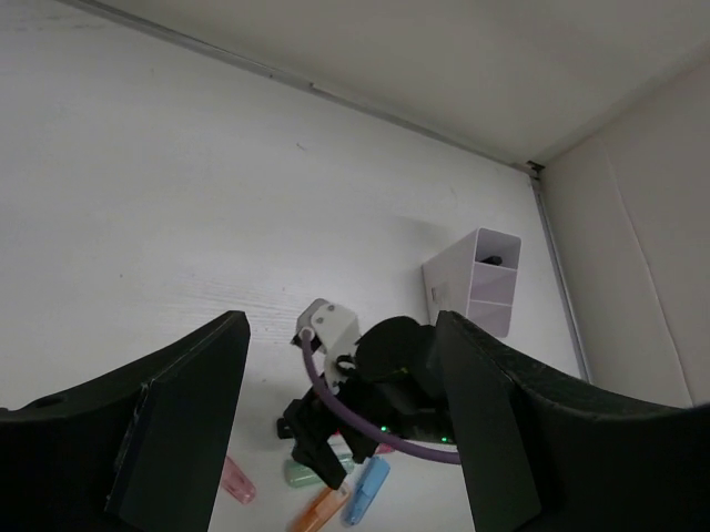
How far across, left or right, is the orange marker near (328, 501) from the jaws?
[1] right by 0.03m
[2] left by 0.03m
2
